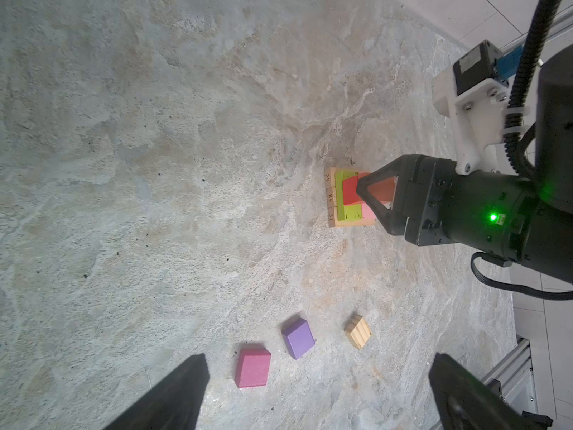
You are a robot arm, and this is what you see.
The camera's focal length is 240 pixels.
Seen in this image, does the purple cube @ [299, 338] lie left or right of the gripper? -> left
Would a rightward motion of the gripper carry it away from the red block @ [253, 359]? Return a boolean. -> true
